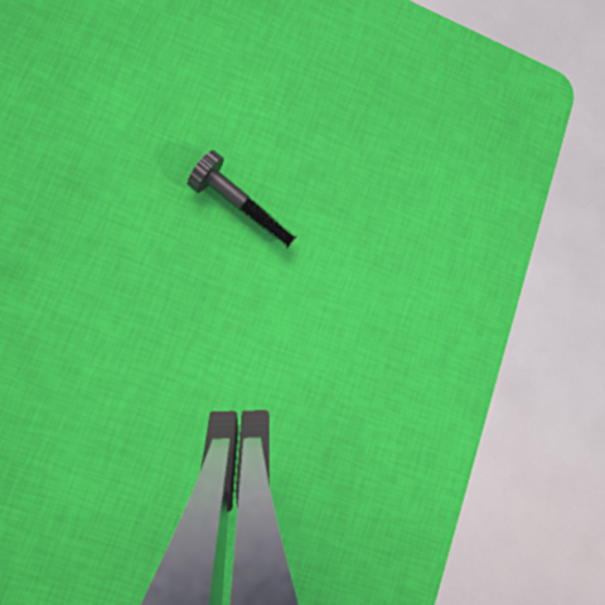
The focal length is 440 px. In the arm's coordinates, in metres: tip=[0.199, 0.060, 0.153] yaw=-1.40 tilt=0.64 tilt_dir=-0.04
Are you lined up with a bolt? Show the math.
Bolt: pixel (235, 195)
Where the gripper would land if lowered straight down: (225, 386)
Error right in the image ≈ 0.005 m
Error up in the image ≈ 0.083 m
Image right, in the arm's axes = (cos(yaw), sin(yaw)) = (cos(-1.40), sin(-1.40)) = (0.170, -0.985)
Image up, in the arm's axes = (-sin(yaw), cos(yaw)) = (0.985, 0.170)
Move = error right × image right + error up × image up = 0.005 × (0.170, -0.985) + 0.083 × (0.985, 0.170) = (0.083, 0.009) m
Target = tip + move = (0.199, 0.060) + (0.083, 0.009) = (0.282, 0.069) m
Length of the move = √(0.083² + 0.009²) = 0.083 m
Lined up (within 0.02 m)? 0.083 ≥ 0.02, so no
